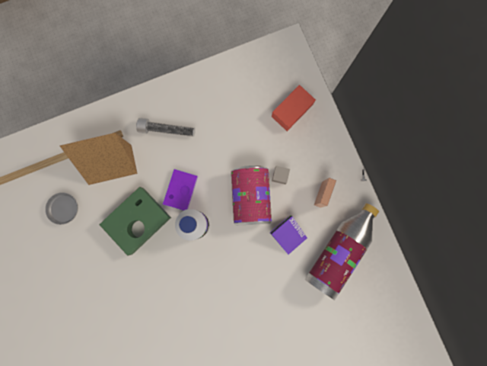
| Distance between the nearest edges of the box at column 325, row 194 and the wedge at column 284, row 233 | 5.3 cm |
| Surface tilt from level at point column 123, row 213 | 0° |
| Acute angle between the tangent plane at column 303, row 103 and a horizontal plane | 0° |
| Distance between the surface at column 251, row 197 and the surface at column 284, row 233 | 10.3 cm |
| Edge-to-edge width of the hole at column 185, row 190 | 2.0 cm |
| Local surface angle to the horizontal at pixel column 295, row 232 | 38° |
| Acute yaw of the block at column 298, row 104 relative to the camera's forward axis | 44° |
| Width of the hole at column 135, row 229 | 3.4 cm |
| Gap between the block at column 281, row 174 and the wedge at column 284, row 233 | 6.4 cm |
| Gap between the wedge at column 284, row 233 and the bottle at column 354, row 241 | 4.1 cm |
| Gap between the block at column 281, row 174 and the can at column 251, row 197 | 0.8 cm |
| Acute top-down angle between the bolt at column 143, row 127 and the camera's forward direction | 82° |
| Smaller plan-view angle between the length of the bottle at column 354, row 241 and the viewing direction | 35° |
